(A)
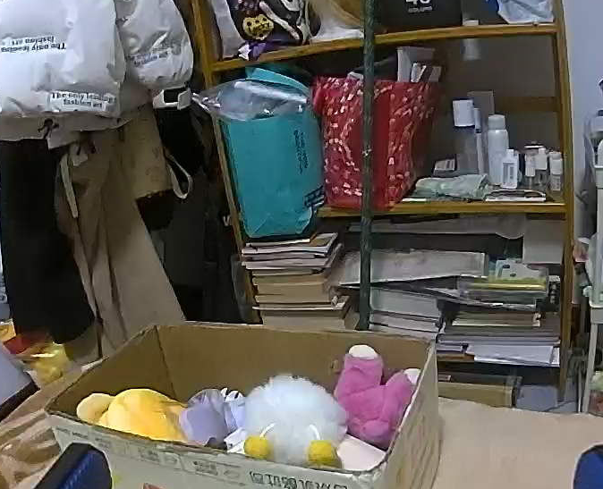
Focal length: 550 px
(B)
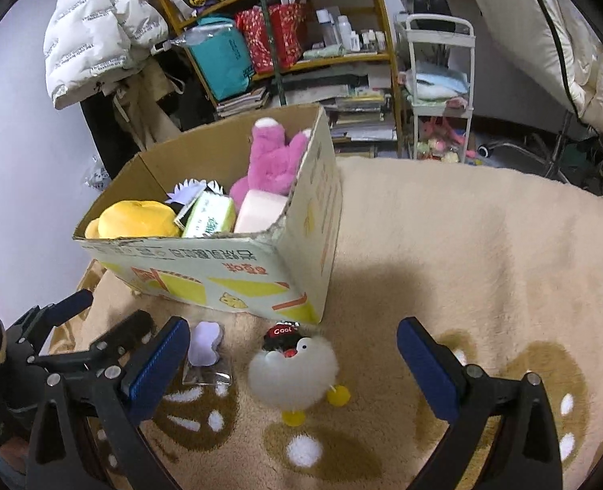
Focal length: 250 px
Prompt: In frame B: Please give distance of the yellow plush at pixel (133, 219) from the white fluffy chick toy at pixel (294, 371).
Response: About 18.9 centimetres.

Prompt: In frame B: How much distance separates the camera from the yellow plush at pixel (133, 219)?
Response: About 19.0 centimetres.

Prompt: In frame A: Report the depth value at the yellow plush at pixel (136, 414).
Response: About 34.7 centimetres.

